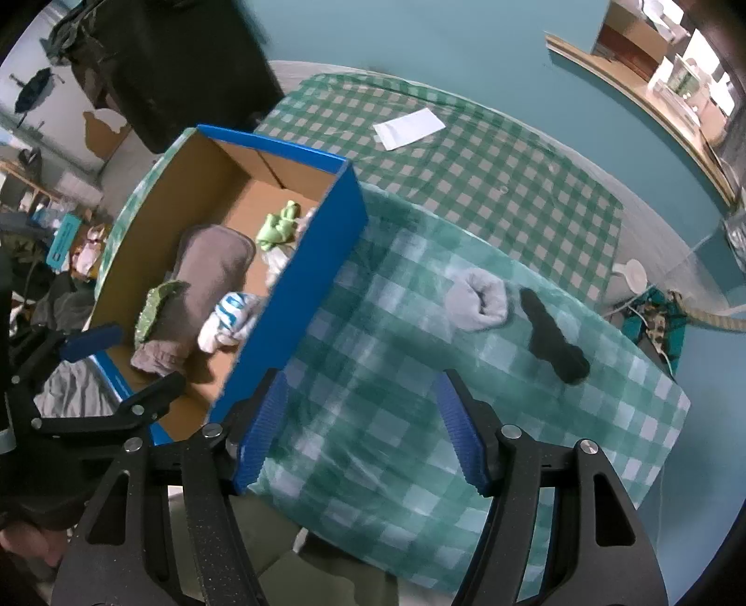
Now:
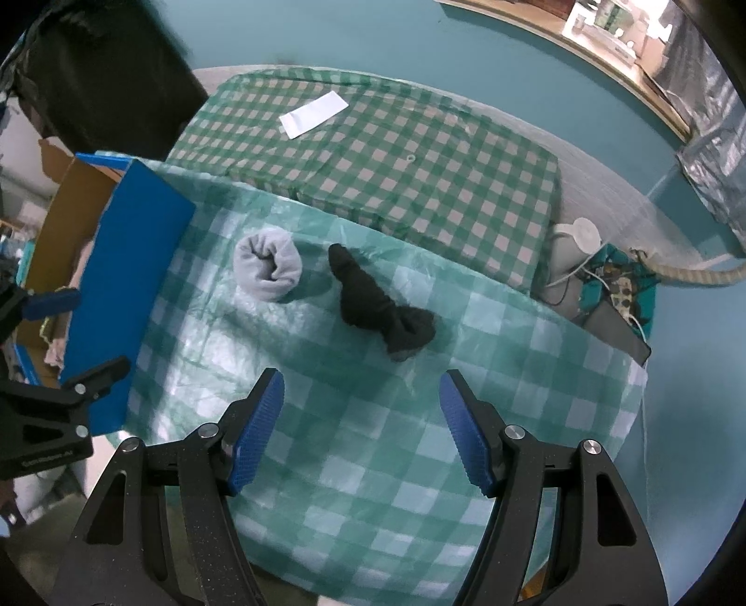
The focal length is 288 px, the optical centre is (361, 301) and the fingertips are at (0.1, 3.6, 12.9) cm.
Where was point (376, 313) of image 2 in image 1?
[557, 349]
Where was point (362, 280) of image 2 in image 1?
[549, 322]
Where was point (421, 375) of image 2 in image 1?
[568, 398]
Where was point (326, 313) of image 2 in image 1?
[509, 343]
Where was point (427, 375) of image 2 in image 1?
[571, 397]
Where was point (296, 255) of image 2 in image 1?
[504, 296]
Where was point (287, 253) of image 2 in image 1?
[500, 293]
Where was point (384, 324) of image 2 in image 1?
[559, 357]
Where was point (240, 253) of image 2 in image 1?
[466, 287]
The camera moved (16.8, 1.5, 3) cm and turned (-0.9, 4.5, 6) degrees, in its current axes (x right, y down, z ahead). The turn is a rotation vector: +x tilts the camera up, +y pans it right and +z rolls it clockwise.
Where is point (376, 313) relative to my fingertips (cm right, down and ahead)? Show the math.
Same point in image 1: (557, 349)
Lens distortion: too large to triangulate
Estimated depth ≈ 21.8 cm
Right of the camera = (x − centre x) × depth ÷ focal length = (376 − 361) × 21.8 ÷ 288 = 1.1 cm
Down from the camera = (y − centre y) × depth ÷ focal length = (313 − 301) × 21.8 ÷ 288 = 0.9 cm
From the fingertips = (right, down, depth) − fingertips = (1.1, 0.9, 21.8) − (0.1, 3.6, 12.9) = (1.0, -2.7, 8.9) cm
Would closing now pinch that exact spot? no
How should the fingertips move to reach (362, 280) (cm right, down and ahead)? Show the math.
Same point in image 1: (549, 322)
Lens distortion: too large to triangulate
Estimated depth ≈ 22.4 cm
Right of the camera = (x − centre x) × depth ÷ focal length = (362 − 361) × 22.4 ÷ 288 = 0.1 cm
Down from the camera = (y − centre y) × depth ÷ focal length = (280 − 301) × 22.4 ÷ 288 = -1.6 cm
From the fingertips = (right, down, depth) − fingertips = (0.1, -1.6, 22.4) − (0.1, 3.6, 12.9) = (0.0, -5.2, 9.5) cm
Would closing now pinch that exact spot? no
